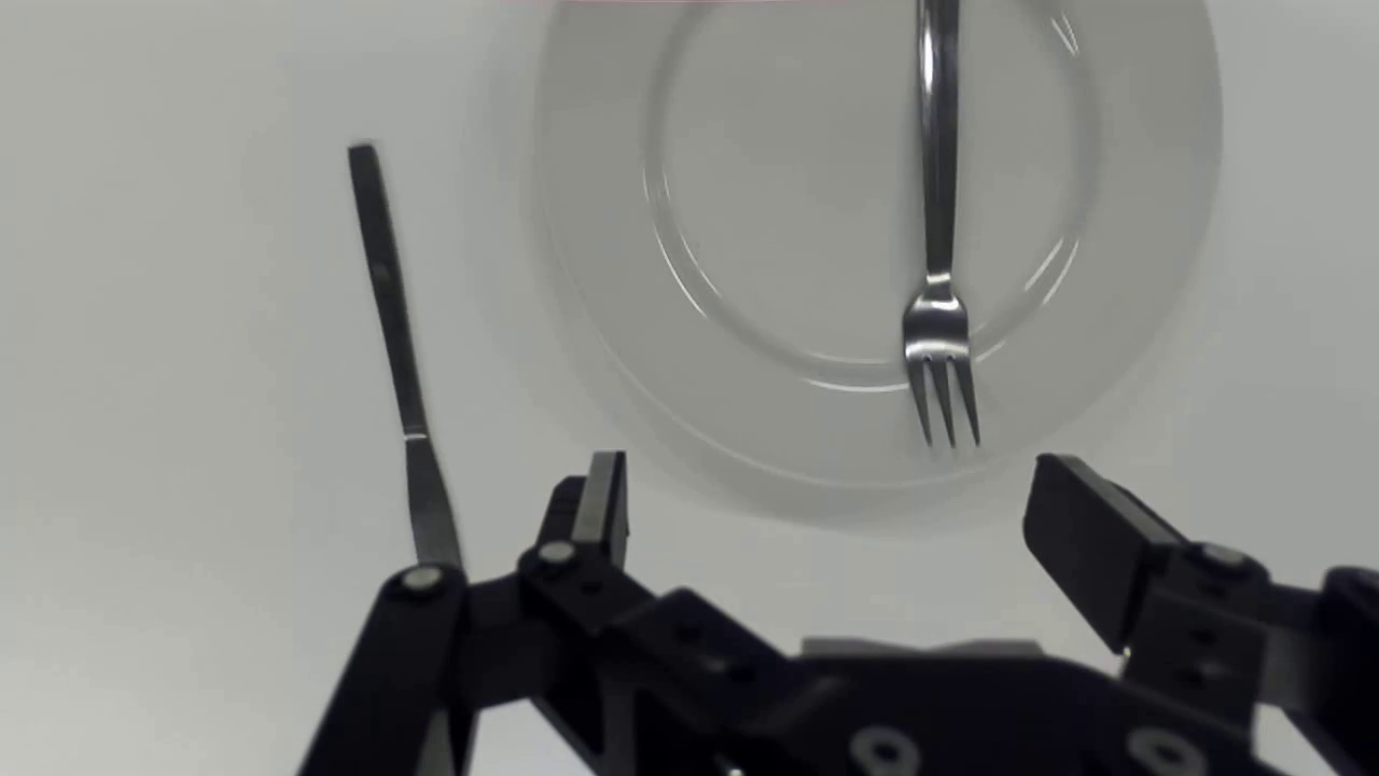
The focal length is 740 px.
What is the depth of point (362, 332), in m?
0.295
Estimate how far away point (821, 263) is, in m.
0.296
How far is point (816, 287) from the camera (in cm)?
29.7
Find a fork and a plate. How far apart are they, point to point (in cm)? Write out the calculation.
Fork: at (935, 314), depth ≈ 29.8 cm
Plate: at (725, 141), depth ≈ 28.8 cm
Difference across the image ≈ 10.8 cm
Depth difference = 29.8 - 28.8 = 1.0 cm
Straight-line distance = √(difference across the image² + depth difference²) = √(10.8² + 1.0²) = 10.8 cm
